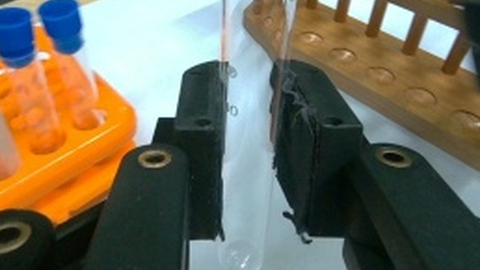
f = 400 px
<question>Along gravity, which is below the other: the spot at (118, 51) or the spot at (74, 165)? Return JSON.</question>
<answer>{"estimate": "spot at (118, 51)"}</answer>
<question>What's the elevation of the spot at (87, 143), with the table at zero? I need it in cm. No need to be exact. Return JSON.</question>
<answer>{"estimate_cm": 5}</answer>
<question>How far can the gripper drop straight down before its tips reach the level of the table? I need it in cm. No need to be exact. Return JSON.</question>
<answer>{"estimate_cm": 12}</answer>
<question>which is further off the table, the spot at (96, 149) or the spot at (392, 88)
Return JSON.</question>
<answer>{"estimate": "spot at (96, 149)"}</answer>
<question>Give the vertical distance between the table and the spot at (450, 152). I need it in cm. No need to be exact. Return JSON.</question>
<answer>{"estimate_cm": 0}</answer>
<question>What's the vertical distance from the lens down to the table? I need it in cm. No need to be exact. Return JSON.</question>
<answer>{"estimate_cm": 19}</answer>
